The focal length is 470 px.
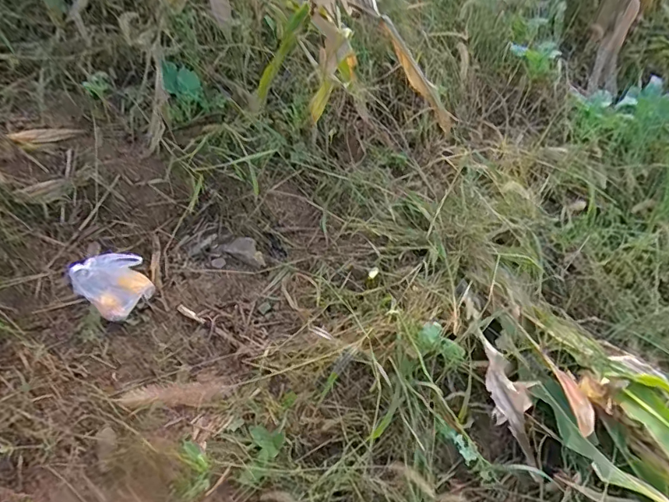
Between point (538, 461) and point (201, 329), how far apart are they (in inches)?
39.66

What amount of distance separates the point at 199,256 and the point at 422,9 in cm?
170.7

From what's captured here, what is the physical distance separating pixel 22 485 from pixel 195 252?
2.459 ft

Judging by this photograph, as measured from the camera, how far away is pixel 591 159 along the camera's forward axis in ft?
6.007

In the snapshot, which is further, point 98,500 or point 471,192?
point 471,192

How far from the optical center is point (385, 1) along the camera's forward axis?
7.813ft

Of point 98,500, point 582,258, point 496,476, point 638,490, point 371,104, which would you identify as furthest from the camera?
point 371,104

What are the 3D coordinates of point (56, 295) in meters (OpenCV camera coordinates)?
(-0.793, 0.126, 1.341)

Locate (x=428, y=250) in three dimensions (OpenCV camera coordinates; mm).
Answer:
(311, -1, 1532)

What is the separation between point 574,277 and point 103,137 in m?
1.671

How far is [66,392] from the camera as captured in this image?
44.95 inches

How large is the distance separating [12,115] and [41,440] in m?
1.120

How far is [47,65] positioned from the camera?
1685 millimetres

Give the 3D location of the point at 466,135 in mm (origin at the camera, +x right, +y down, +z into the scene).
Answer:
(580, -506, 2033)

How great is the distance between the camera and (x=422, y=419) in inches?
48.77

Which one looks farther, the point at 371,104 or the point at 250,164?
the point at 371,104

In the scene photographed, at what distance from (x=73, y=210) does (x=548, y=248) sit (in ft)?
5.151

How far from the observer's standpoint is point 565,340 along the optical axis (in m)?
1.345

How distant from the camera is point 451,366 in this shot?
4.408ft

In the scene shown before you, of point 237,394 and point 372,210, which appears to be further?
point 372,210

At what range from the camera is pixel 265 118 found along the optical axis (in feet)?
6.027

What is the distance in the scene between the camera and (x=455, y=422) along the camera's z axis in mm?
1297

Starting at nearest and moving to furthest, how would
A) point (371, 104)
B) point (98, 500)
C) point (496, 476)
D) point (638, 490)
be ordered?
point (98, 500), point (638, 490), point (496, 476), point (371, 104)
